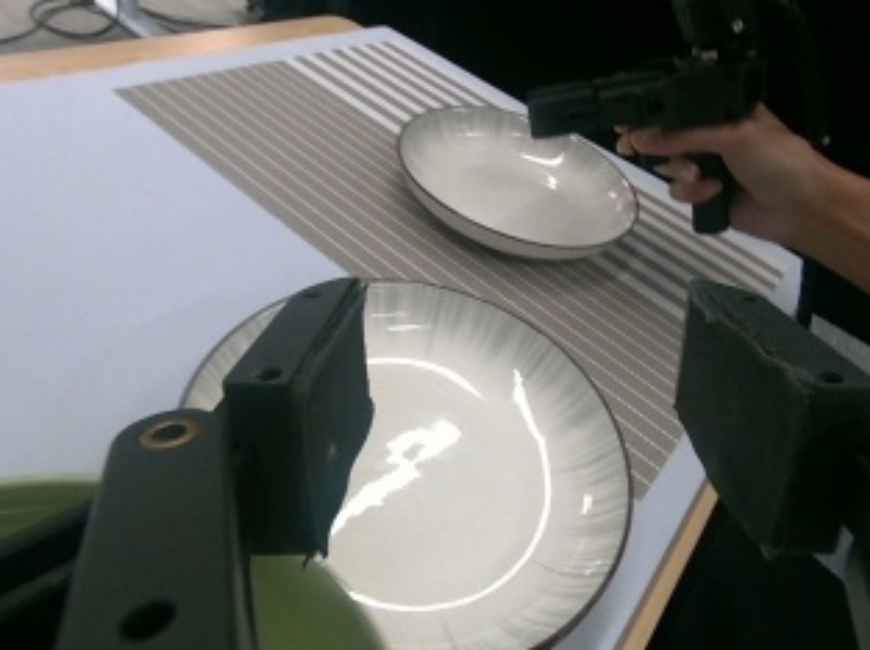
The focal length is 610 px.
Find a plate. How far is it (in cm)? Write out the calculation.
Location: (532, 195)
Edges: (397, 140), (628, 228)
Size in pixels = √((628 − 397)² + (228 − 140)²) = 247 px
True size ≈ 17.4 cm
Depth = focal length × true size / size in pixels = 610 × 17.4 / 247 = 43.0 cm
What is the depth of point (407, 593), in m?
0.225
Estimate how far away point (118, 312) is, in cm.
29.5
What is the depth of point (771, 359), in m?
0.081
